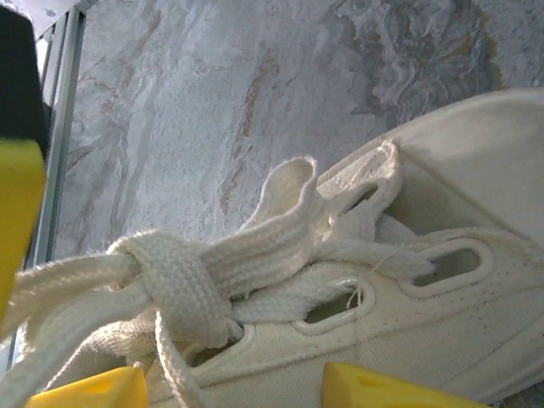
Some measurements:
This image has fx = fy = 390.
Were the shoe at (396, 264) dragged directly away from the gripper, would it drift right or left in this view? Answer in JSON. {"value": "right"}
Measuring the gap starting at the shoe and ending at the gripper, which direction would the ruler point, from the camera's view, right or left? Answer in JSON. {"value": "left"}
